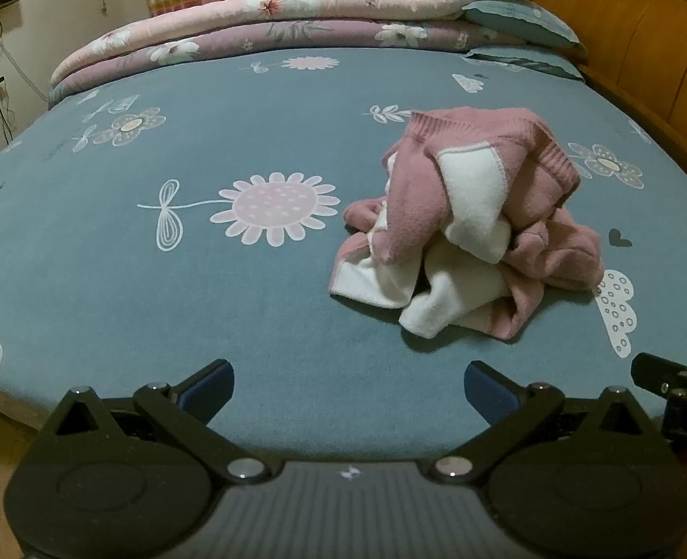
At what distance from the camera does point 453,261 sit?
26.7cm

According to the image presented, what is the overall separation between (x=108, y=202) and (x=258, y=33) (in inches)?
32.70

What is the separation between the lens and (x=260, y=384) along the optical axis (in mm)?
260

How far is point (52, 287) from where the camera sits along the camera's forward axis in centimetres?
32.0

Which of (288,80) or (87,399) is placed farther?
(288,80)

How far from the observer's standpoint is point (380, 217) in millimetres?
284

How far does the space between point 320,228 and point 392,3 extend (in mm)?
942

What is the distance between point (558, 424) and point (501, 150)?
0.194m

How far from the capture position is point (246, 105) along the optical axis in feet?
1.993

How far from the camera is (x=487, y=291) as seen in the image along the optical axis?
0.273 metres

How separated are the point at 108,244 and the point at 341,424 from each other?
342 millimetres

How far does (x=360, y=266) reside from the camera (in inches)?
12.03

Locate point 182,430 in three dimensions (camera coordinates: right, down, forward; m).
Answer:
(-0.038, 0.035, 0.071)

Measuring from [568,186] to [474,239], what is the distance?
10.6cm

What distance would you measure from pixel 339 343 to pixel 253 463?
0.223 m

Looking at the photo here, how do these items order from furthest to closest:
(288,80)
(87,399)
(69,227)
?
(288,80)
(69,227)
(87,399)

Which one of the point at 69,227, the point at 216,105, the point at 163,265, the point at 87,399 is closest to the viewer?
the point at 87,399

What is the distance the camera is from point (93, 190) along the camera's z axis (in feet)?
1.463

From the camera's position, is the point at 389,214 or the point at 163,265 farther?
the point at 163,265

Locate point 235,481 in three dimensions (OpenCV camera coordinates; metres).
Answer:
(-0.020, 0.037, 0.056)

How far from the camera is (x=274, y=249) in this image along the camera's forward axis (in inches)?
13.81

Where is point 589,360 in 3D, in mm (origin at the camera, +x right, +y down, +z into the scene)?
(224, 74, 262)

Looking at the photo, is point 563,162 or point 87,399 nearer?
point 87,399
